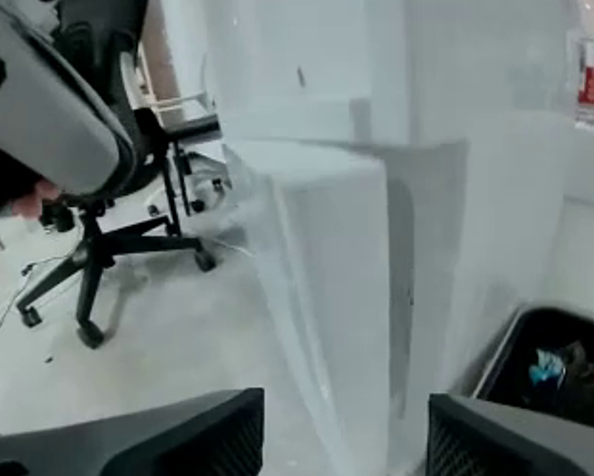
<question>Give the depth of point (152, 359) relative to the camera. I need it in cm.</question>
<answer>About 59.1 centimeters.</answer>
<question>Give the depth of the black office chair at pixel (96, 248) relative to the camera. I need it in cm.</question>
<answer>About 80.3 centimeters.</answer>
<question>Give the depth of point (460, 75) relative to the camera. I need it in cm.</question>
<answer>About 11.4 centimeters.</answer>
